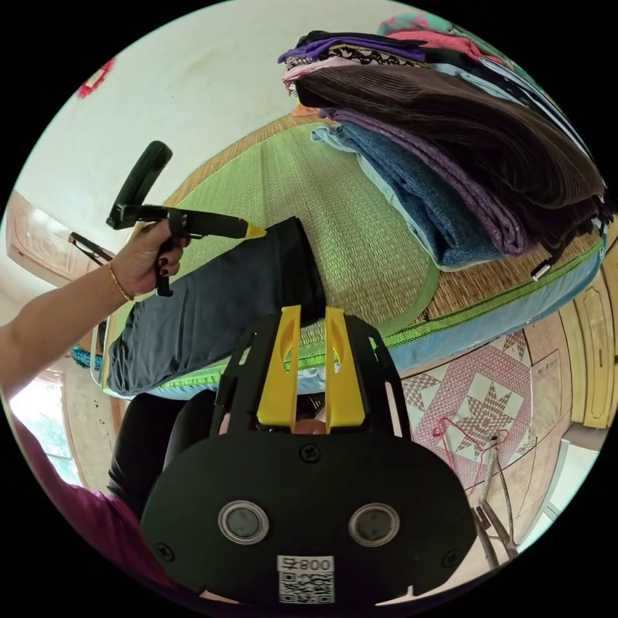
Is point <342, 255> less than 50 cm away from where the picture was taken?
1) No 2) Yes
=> 2
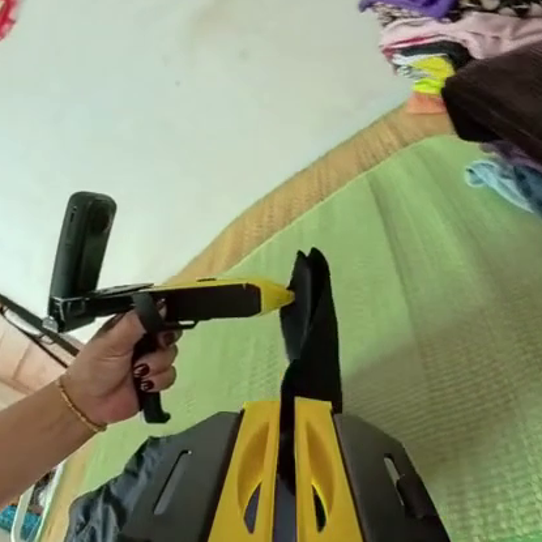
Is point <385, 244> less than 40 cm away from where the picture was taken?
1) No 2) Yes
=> 1
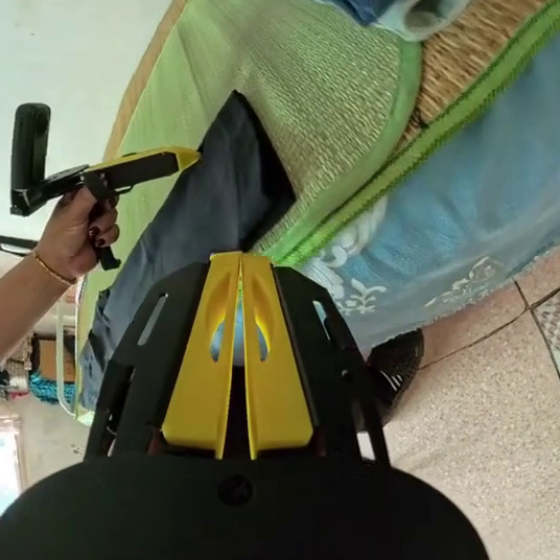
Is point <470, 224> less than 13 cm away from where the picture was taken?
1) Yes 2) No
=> 2
